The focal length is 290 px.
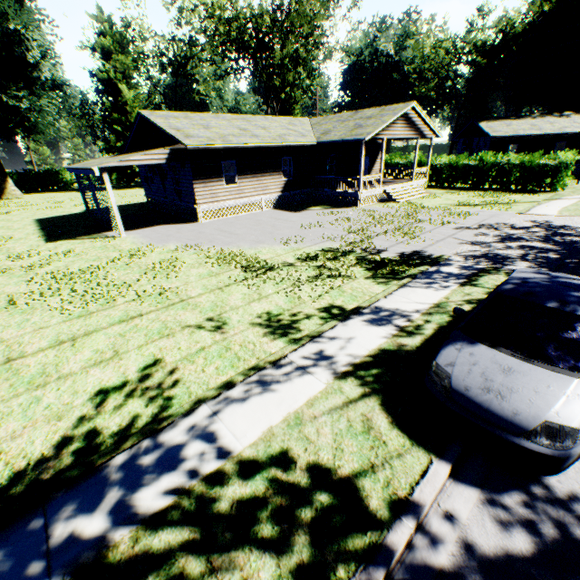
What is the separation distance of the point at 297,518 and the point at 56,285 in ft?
36.6

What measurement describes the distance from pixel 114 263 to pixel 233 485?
1138cm

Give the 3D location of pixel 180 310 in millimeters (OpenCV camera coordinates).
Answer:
(-3080, 575, 8180)

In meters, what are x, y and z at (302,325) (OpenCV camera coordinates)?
(0.30, 0.89, 7.18)

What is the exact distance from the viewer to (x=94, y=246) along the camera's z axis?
48.6 feet

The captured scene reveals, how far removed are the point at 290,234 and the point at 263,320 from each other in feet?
28.1

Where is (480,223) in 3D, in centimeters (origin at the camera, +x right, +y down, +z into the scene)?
(1019, -356, 1548)

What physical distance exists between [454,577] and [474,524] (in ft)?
2.10

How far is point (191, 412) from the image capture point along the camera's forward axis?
477 centimetres

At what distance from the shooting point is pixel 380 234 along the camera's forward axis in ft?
47.3

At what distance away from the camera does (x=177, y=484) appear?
3.74 metres

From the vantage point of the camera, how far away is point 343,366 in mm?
5621

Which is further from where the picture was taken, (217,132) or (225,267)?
(217,132)

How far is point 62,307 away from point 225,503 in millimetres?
8167

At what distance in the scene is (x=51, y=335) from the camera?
7.28 metres

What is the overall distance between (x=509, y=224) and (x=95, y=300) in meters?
18.7

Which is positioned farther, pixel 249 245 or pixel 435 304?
pixel 249 245

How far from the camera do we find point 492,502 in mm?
3488

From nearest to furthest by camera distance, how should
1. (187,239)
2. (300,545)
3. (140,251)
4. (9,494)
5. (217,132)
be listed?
(300,545)
(9,494)
(140,251)
(187,239)
(217,132)

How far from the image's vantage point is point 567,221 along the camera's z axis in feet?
48.6

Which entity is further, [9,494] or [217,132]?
[217,132]

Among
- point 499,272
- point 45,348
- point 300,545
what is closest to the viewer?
point 300,545

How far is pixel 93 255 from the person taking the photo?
13375mm
